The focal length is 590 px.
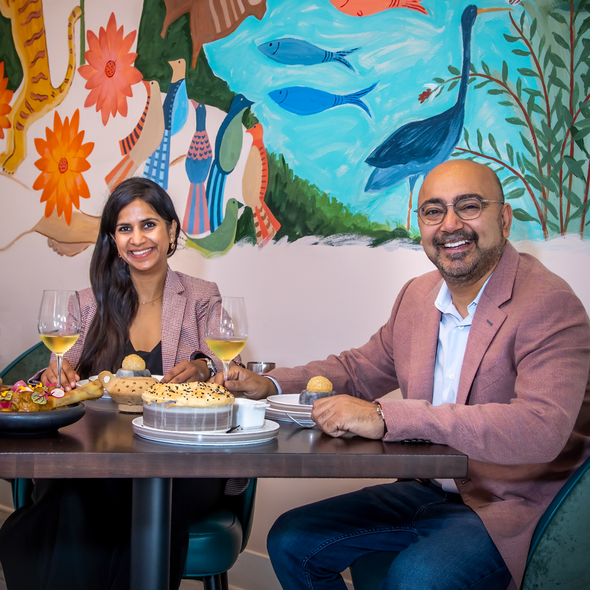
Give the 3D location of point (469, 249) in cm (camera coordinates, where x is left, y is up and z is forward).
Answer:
(-51, 13, 172)

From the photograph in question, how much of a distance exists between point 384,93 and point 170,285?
127cm

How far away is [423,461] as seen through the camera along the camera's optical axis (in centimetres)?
106

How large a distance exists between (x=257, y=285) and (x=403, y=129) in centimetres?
104

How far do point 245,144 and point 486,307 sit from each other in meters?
1.76

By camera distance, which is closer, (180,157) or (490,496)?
(490,496)

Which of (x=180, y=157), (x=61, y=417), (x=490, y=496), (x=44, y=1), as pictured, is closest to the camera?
(x=61, y=417)

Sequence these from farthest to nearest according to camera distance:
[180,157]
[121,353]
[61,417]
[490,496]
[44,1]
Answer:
[44,1]
[180,157]
[121,353]
[490,496]
[61,417]

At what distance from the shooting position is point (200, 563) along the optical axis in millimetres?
1604

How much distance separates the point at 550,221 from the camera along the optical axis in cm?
229

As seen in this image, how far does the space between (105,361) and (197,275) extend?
1055 millimetres

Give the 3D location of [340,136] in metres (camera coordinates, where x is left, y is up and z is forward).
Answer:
(-0.21, 0.73, 2.74)

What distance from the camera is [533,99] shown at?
2326mm

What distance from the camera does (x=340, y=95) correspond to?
2.74 metres

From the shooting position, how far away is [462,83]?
2463 millimetres

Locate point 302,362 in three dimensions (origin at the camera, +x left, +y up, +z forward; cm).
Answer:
(-3, -33, 288)

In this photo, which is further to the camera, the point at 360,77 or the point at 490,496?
the point at 360,77

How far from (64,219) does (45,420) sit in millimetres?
2866

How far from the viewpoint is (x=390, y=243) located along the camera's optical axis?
8.65 feet

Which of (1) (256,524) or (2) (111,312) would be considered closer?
(2) (111,312)

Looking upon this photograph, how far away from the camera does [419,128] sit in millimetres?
2551

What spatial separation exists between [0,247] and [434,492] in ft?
11.3

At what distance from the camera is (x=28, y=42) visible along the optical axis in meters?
3.89
